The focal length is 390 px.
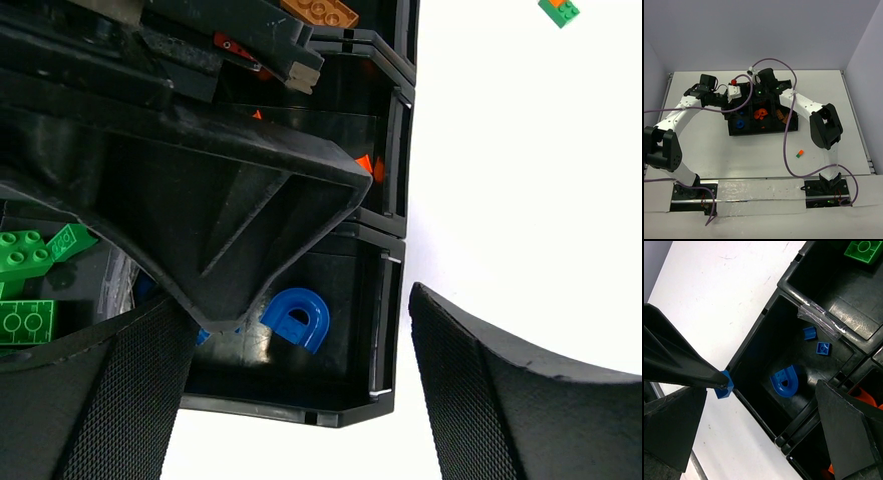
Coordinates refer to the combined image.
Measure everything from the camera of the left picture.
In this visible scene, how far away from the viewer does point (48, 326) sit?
0.281 m

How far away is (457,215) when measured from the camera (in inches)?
12.59

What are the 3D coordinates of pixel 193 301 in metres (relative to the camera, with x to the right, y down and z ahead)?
(-0.037, 0.017, 0.115)

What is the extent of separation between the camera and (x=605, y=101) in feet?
1.096

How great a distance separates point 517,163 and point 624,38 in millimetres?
154

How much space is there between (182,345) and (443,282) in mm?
231

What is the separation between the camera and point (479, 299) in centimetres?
30.9

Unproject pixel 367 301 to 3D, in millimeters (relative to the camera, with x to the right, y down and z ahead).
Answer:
(35, 44, 291)

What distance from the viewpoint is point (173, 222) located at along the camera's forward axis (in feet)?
0.311

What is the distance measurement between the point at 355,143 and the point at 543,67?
0.591 ft

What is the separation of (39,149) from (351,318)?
0.862 ft

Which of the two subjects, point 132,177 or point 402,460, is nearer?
point 132,177

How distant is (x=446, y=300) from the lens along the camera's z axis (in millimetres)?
126

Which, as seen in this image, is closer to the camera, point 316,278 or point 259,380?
point 259,380

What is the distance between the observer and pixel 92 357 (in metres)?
0.080

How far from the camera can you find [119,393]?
0.090 meters

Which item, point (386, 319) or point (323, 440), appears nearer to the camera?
point (386, 319)
